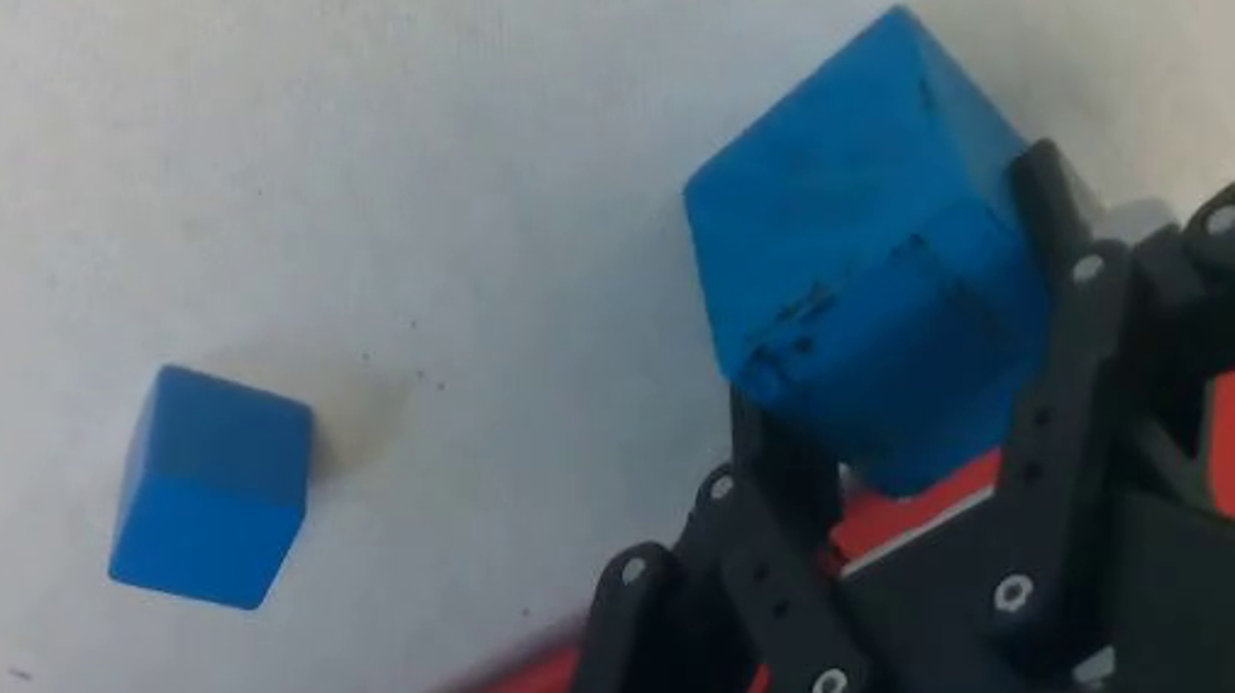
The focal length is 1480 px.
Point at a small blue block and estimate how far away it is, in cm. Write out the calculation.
Location: (211, 516)
Endpoints: (192, 595), (238, 386)
Span in pixels = √((238 - 192)² + (595 - 386)²) = 214 px
Actual span ≈ 3.9 cm
Depth = focal length · actual span / span in pixels = 1480 · 3.9 / 214 = 27.0 cm
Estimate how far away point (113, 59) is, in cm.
22.8
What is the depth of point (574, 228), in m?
0.262
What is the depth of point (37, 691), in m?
0.336
